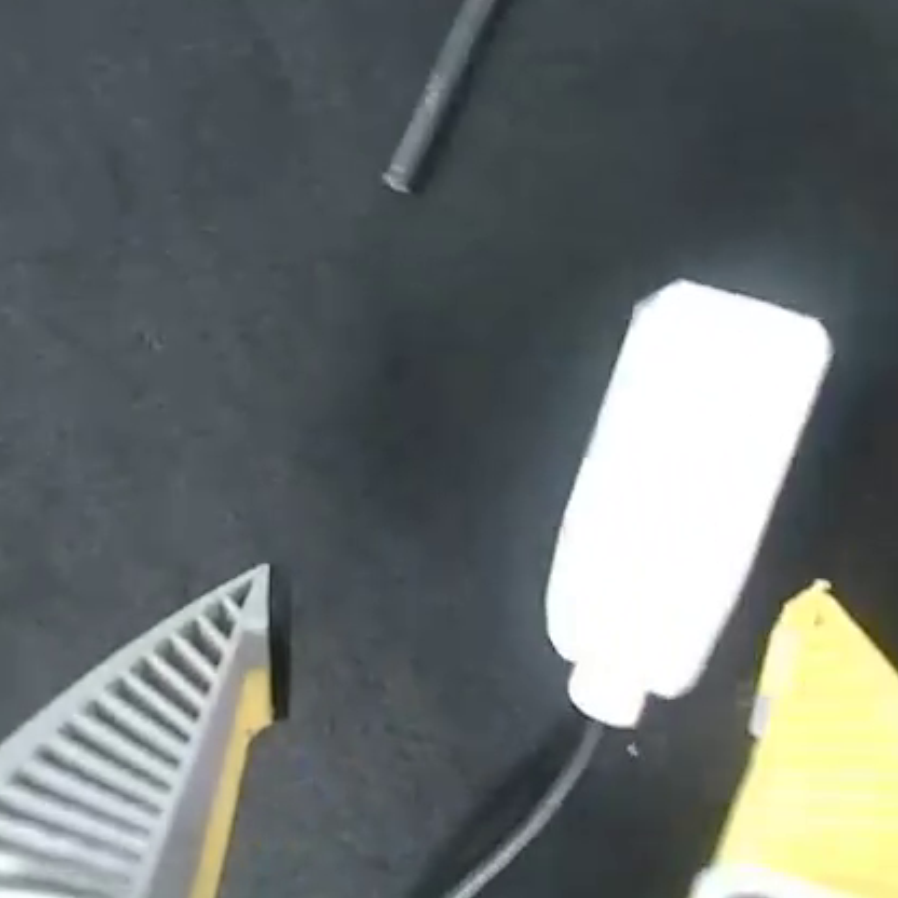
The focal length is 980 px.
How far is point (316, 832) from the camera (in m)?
0.16
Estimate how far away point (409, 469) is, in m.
0.15
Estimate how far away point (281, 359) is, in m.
0.15
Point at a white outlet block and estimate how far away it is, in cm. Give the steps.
Location: (691, 467)
Opposite edges: (597, 719), (745, 297)
Apparent span = sqrt((745 - 597)^2 + (719 - 297)^2) = 447 px
Real span ≈ 5.8 cm
Distance = focal length * real span / apparent span = 980 * 5.8 / 447 = 12.7 cm
